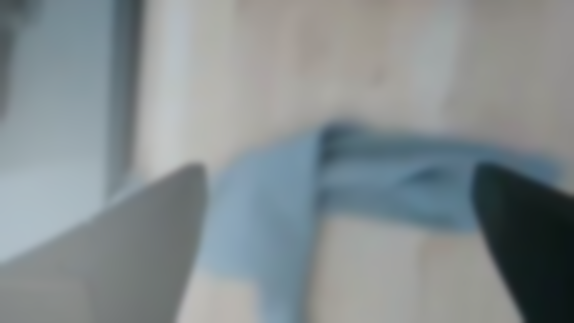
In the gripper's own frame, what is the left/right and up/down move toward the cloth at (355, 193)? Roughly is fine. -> 0.03 metres right and 0.11 metres down
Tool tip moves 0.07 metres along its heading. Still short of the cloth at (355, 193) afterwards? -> yep
